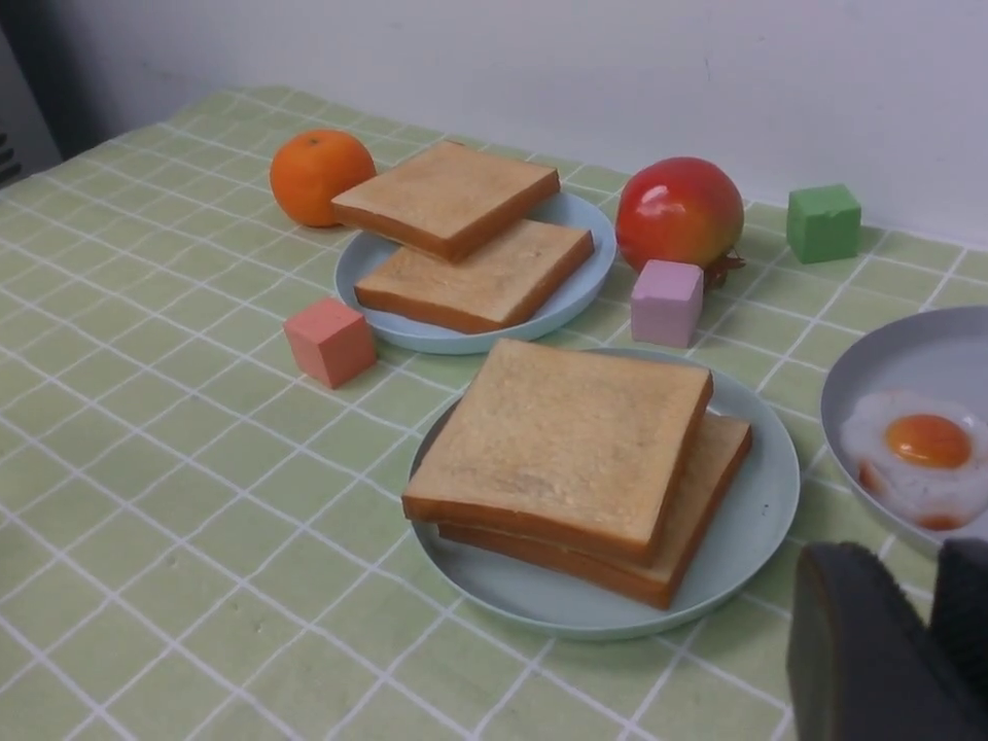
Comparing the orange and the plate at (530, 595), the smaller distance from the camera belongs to the plate.
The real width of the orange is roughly 0.07 m.
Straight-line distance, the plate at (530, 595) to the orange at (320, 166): 0.39 m.
